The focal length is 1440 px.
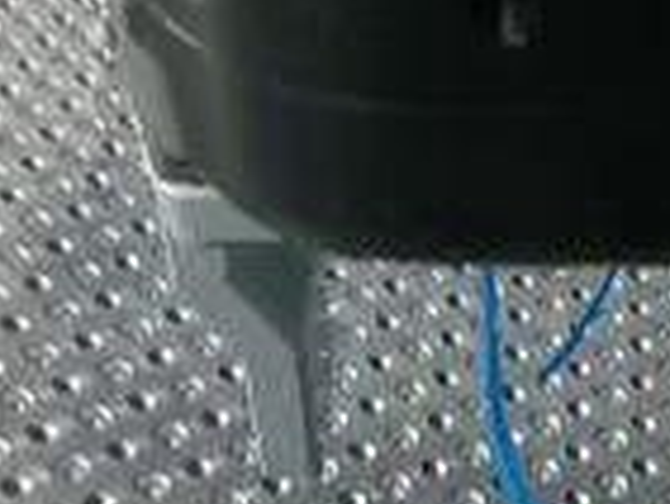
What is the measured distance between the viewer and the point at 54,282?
0.43 metres

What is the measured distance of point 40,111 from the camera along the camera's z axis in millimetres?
507

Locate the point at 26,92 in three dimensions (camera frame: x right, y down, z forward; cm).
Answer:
(-10.5, -5.4, 51.4)

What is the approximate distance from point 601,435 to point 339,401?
0.08 meters

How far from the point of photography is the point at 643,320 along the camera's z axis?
1.534 feet

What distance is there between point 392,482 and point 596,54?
1.023 feet

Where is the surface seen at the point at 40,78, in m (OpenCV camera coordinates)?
(-0.103, -0.060, 0.524)

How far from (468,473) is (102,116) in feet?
0.65

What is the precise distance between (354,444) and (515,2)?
0.32 metres

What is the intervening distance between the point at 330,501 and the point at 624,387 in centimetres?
11.2

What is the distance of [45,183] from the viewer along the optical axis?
47.1 cm

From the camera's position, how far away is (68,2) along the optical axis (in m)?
0.58

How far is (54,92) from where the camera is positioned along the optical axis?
51.8cm

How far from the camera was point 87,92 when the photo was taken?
0.52 metres

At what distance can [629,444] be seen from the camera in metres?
0.41

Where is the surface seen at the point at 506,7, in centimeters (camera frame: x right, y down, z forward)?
(1.0, -1.4, 8.1)

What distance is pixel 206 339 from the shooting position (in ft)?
1.38
